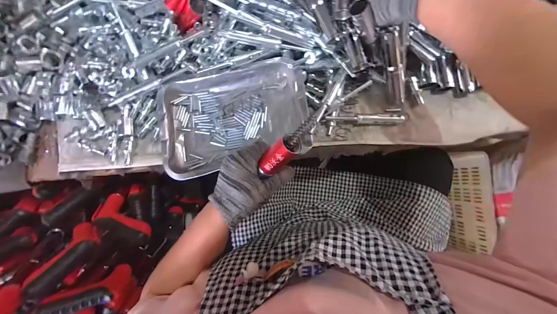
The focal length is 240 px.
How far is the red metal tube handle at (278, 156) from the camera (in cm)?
30.4
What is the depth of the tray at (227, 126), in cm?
42.8
